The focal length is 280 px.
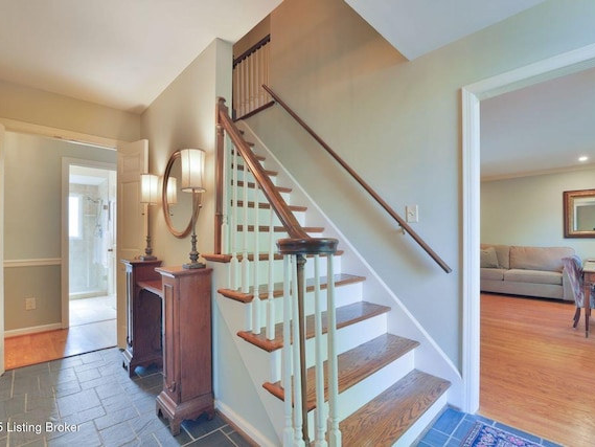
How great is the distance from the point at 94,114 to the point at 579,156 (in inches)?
288

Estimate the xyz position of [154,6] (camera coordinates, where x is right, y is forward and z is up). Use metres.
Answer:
(-0.92, 1.82, 1.39)

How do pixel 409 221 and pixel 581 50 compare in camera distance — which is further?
pixel 409 221

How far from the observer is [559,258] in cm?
518

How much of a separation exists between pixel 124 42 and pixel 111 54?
0.80 feet

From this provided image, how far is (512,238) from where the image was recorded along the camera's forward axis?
6213mm

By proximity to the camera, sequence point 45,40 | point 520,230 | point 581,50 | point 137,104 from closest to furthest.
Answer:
point 581,50
point 45,40
point 137,104
point 520,230

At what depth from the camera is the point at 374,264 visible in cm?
235

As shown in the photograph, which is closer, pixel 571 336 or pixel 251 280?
pixel 251 280

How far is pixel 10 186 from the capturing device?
3.58 metres

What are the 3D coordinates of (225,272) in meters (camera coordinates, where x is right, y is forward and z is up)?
(-0.47, 1.86, -0.32)

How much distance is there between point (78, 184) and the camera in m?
5.46

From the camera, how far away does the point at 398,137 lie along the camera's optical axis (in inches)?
86.5

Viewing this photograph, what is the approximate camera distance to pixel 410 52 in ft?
6.66

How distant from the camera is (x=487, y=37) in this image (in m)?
1.77

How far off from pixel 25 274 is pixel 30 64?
8.65 feet

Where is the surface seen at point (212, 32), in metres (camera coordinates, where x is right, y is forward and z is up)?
(-0.62, 2.08, 1.40)

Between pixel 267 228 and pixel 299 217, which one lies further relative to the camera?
pixel 299 217

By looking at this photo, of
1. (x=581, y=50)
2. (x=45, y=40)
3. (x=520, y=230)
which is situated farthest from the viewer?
(x=520, y=230)

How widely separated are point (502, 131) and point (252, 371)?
13.6 ft

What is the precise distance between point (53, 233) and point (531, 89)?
5774 millimetres

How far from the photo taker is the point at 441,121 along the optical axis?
77.3 inches

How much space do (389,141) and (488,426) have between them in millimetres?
2001
